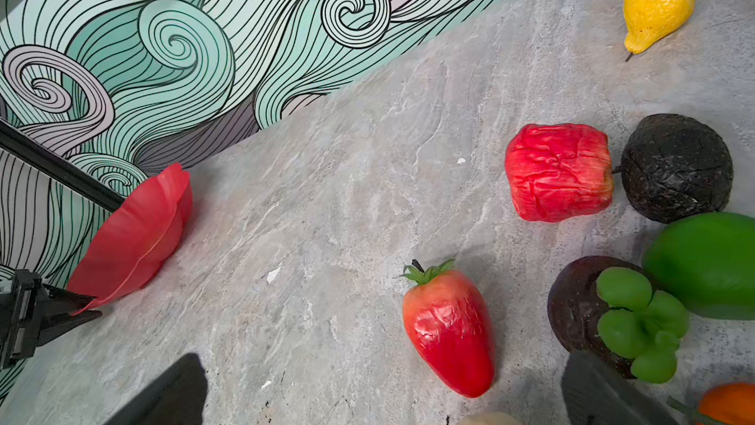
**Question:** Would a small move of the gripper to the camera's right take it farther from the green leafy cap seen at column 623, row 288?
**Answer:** no

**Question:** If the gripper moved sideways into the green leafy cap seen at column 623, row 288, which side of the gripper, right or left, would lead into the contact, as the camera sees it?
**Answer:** right

